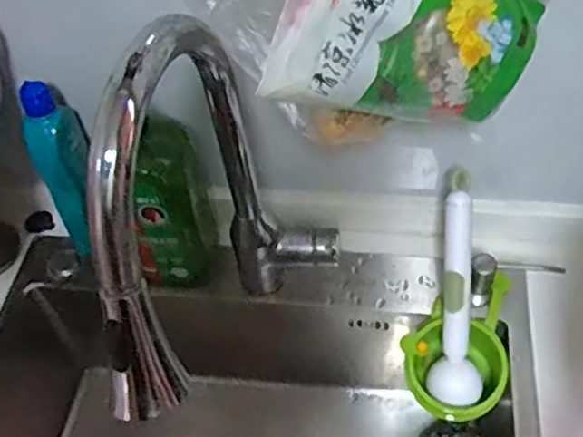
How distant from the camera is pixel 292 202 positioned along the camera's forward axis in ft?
2.621

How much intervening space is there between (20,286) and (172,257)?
0.694ft

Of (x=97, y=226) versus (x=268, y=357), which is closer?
(x=97, y=226)

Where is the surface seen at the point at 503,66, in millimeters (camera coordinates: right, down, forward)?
(169, -121, 530)

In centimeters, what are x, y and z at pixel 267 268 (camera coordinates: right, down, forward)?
(-2.7, 5.7, 75.8)

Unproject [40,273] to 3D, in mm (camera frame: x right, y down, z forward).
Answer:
(-306, 67, 835)

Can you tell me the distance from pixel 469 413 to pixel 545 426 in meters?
0.077

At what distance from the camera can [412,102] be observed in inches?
21.08

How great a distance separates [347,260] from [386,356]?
6.46 inches

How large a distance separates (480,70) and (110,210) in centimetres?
30.3

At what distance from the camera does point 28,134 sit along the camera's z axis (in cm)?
72.3

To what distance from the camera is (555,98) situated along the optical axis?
792mm

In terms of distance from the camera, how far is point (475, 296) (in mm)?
735

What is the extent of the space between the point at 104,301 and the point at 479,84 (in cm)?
32.8

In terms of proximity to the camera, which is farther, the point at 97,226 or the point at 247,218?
the point at 247,218

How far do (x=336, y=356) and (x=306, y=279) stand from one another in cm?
15.3

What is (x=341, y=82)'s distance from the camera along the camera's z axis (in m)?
0.512

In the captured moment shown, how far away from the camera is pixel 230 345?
865 millimetres

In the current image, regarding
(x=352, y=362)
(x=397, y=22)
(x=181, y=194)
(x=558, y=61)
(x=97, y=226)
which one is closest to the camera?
(x=97, y=226)

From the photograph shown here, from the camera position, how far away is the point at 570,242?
2.431 feet

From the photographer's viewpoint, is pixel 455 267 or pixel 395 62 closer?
pixel 395 62

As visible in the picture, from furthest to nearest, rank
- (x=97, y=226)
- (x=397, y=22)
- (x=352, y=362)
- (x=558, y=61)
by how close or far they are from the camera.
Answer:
(x=352, y=362) → (x=558, y=61) → (x=397, y=22) → (x=97, y=226)

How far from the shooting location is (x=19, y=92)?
678 millimetres
